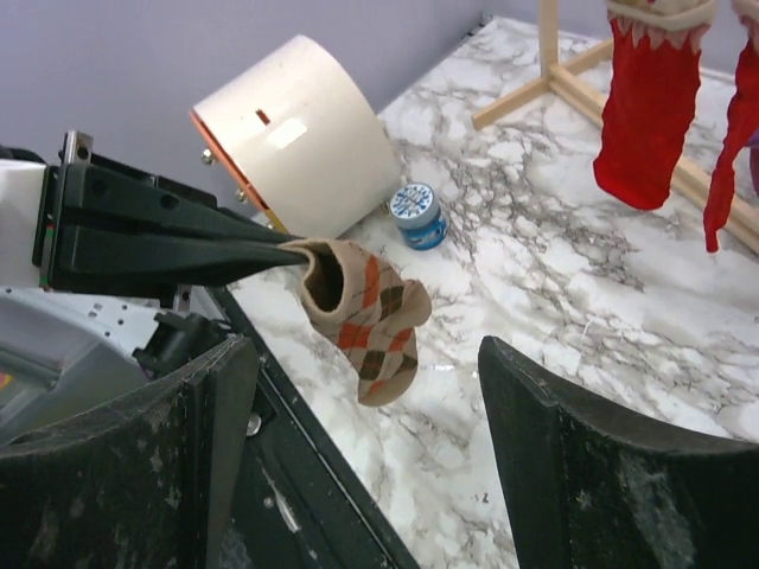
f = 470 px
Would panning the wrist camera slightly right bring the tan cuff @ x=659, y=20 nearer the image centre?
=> Yes.
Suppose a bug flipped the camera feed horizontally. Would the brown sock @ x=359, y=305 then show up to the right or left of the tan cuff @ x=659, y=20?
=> Right.
